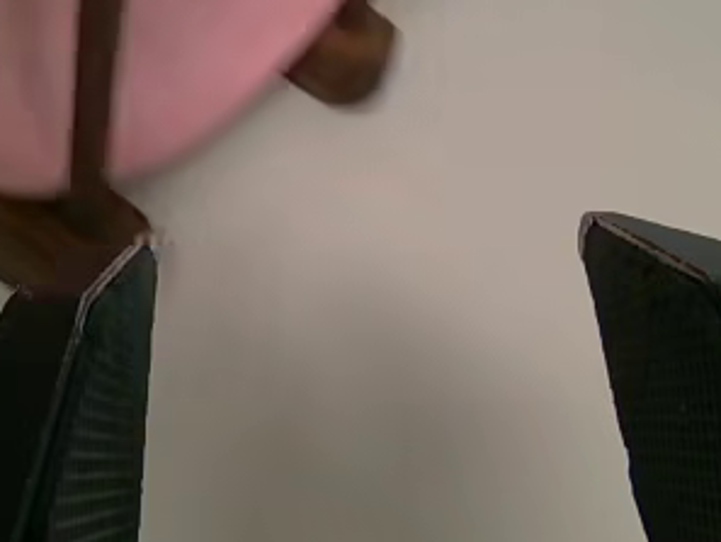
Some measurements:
How far does the camera sit from the surface at [15, 370]? In cm, please. Digits only. -> 7.0
When you look at this photo, can you tell me which of the two, the surface at [651, 465] or the surface at [66, 105], is positioned farther away from the camera that took it? -> surface at [66, 105]
what is distance of the surface at [35, 156] to the camera
In cm, please. Digits only. -> 17.5
nearer the camera? the surface at [654, 305] or the surface at [8, 161] -> surface at [654, 305]
What distance is there between the surface at [112, 217] and the surface at [35, 156]? In cm, please. Digits only. -> 2.5
Say the depth of the surface at [112, 217]. In cm, please. Digits only. -> 19.6
Taking depth into account, what's the distance between the surface at [651, 465] and the surface at [654, 305]? In cm, please. Digits only. -> 1.4
Checking: how far is the surface at [8, 161] from the surface at [66, 105]? In cm, please. Digits only. -> 1.7
